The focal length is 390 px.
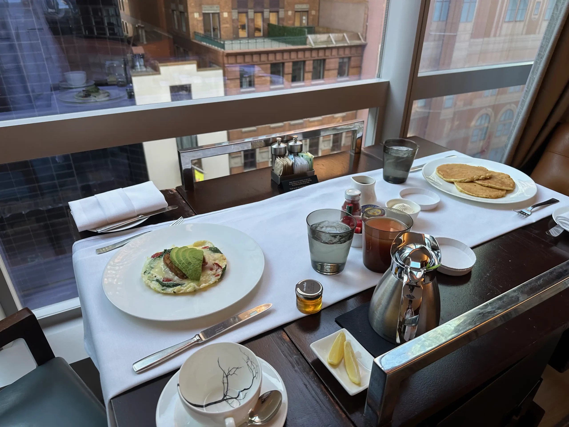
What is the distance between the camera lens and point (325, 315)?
686 millimetres

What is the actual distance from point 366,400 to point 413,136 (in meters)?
1.24

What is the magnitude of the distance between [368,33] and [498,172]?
0.94 meters

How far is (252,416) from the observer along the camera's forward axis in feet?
1.67

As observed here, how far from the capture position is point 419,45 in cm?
165

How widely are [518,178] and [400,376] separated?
3.06 ft

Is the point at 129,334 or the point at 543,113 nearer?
the point at 129,334

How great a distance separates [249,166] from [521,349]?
44.2 inches

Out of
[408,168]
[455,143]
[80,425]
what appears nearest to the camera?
[80,425]

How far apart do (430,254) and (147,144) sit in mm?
1138

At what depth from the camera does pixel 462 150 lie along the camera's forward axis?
7.93 ft

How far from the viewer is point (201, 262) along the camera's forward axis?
739mm

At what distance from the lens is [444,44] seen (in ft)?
5.97

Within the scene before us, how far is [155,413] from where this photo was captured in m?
0.52

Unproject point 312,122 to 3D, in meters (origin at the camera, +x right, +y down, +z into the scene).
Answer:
(0.13, -0.40, 1.72)

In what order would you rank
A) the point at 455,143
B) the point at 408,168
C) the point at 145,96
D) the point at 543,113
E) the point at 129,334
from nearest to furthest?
the point at 129,334, the point at 408,168, the point at 145,96, the point at 543,113, the point at 455,143

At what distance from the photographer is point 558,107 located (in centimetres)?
169

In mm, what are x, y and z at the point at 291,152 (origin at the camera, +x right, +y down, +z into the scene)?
(20, -182, 1162)

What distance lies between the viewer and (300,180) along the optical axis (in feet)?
3.70

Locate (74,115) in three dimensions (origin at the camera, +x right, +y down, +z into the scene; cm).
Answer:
(-66, -30, 121)

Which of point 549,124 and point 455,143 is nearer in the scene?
point 549,124

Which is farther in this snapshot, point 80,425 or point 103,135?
point 103,135

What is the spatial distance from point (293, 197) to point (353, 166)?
329mm
